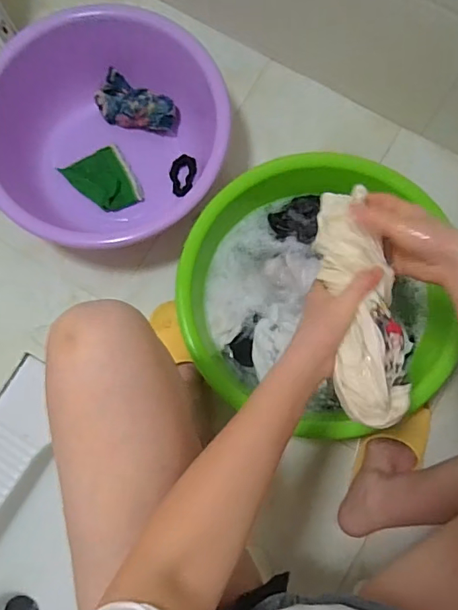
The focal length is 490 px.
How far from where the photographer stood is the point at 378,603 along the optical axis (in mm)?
501

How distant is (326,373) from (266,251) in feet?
1.339

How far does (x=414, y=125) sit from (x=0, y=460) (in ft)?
3.160

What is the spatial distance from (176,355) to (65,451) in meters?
0.450

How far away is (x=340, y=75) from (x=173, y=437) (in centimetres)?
77.9

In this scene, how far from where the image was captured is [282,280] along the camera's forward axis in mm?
853

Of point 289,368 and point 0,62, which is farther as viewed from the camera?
point 0,62

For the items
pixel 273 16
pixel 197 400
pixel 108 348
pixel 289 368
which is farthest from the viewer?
pixel 273 16

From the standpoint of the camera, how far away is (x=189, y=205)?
2.692 ft

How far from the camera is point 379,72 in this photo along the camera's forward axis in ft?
2.831

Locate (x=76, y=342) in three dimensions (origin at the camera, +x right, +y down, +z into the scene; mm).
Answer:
(-121, 30, 387)

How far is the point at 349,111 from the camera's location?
949 mm

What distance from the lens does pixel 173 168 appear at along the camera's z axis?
94.8 cm

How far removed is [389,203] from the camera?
538mm

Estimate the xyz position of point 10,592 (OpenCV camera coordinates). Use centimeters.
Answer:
(-43.2, 56.8, 94.5)

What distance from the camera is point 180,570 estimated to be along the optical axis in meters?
0.345

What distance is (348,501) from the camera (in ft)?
2.499

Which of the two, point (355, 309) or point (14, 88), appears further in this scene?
point (14, 88)

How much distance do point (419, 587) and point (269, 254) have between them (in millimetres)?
537

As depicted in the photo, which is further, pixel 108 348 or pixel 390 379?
pixel 390 379

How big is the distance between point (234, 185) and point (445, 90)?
1.272 ft

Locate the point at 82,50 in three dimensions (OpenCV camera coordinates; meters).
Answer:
(-0.261, -0.453, 0.881)

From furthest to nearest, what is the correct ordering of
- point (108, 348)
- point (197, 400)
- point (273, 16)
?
point (273, 16), point (197, 400), point (108, 348)
